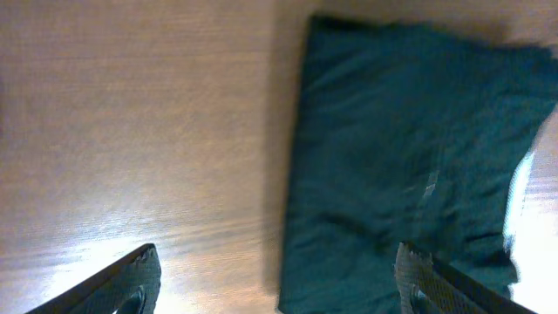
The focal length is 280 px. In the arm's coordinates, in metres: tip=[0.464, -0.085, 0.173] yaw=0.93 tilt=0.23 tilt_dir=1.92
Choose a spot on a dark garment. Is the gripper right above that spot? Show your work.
Dark garment: pixel (427, 104)
Where the gripper would land: (254, 142)
Gap right in the picture ~ 0.173 m
Gap up in the picture ~ 0.038 m
Picture right, in the arm's axes = (cos(yaw), sin(yaw)) = (cos(0.93), sin(0.93)) = (0.598, 0.802)
Picture up, in the arm's axes = (-sin(yaw), cos(yaw)) = (-0.802, 0.598)
Move = gap right * picture right + gap up * picture up = 0.173 * (0.598, 0.802) + 0.038 * (-0.802, 0.598) = (0.073, 0.161) m
Target = tip + move = (0.464, -0.085) + (0.073, 0.161) = (0.537, 0.076) m
Distance to move = sqrt(0.073**2 + 0.161**2) = 0.177 m
Lined up (within 0.02 m)? 0.177 >= 0.02, so no
